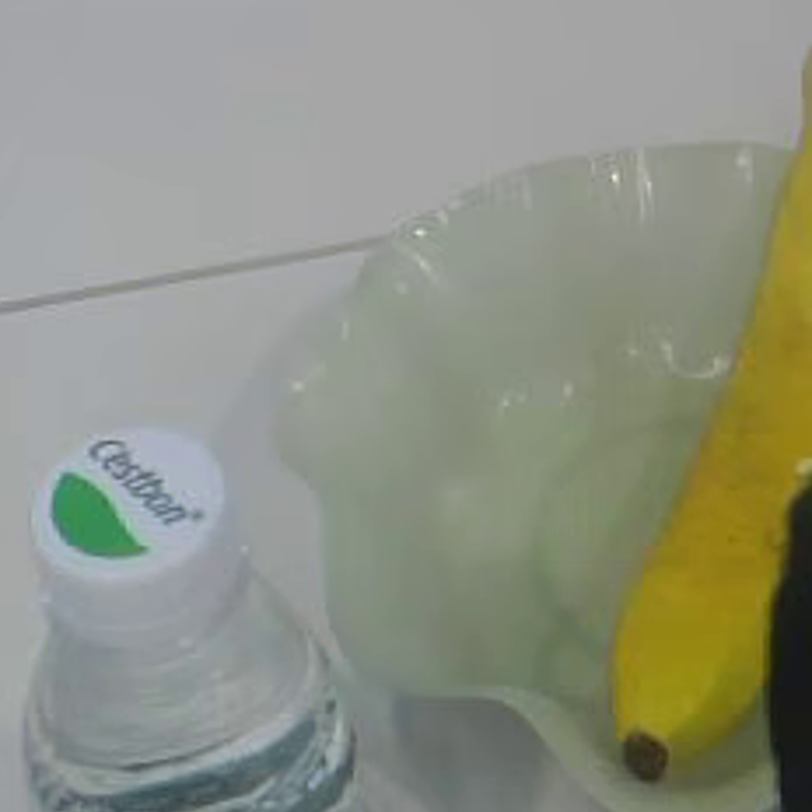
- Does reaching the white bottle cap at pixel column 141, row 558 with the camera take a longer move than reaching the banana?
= no
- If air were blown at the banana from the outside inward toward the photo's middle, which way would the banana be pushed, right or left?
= left
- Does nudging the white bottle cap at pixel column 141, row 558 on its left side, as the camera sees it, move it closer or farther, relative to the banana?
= closer
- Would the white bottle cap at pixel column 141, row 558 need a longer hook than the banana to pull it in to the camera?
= no
